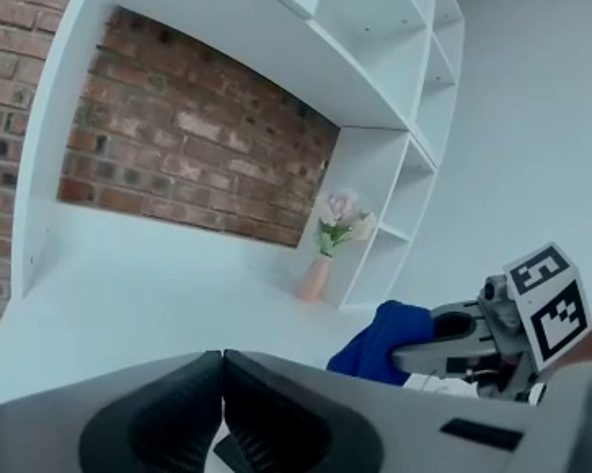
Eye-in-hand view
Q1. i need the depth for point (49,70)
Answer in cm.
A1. 13.7cm.

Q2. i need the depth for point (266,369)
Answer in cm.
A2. 9.3cm.

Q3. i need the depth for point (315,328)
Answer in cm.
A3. 52.3cm.

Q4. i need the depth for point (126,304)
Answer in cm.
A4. 30.6cm.

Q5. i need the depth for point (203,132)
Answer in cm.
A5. 56.5cm.

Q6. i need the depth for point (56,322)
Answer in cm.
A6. 19.8cm.

